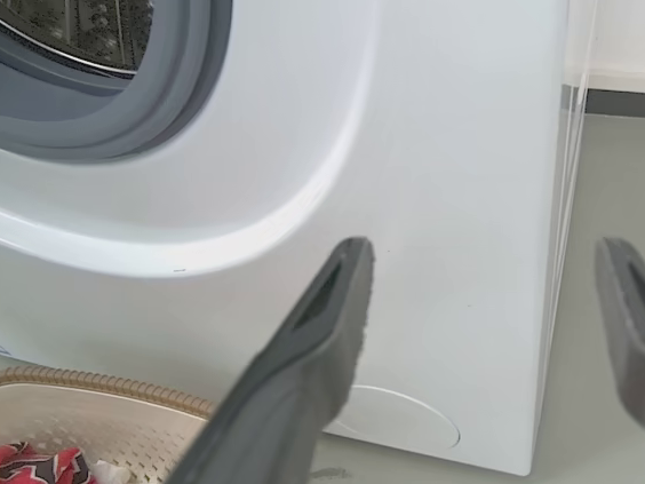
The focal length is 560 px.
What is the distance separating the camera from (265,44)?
261 mm

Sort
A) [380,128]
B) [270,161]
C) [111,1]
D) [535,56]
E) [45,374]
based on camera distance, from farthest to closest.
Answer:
[111,1]
[45,374]
[270,161]
[380,128]
[535,56]

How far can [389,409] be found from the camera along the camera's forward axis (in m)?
0.44

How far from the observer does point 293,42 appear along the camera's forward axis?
0.832 ft

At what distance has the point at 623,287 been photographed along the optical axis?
0.09 meters

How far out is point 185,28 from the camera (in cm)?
27.0

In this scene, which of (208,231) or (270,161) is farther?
(208,231)

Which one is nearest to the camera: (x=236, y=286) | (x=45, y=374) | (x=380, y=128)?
(x=380, y=128)

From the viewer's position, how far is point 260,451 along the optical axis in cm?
7.3

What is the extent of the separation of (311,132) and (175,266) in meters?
0.16

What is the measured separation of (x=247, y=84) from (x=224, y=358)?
0.26 m

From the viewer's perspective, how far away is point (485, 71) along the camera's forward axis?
7.84 inches

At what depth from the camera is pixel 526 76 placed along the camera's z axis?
0.633 feet

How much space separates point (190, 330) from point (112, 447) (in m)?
0.15

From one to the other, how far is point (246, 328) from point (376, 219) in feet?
0.58

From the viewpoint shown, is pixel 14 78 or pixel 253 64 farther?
pixel 14 78

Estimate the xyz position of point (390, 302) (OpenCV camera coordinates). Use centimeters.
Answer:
(4.0, 3.5, 33.4)

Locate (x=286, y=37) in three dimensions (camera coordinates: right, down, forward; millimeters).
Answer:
(-15, -89, 253)

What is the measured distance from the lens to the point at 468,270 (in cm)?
28.5

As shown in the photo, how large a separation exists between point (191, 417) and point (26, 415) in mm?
162

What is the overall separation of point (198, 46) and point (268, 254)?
0.12m

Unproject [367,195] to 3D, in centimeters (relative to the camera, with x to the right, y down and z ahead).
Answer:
(2.1, -2.3, 27.4)

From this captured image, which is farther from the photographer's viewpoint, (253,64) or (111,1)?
(111,1)
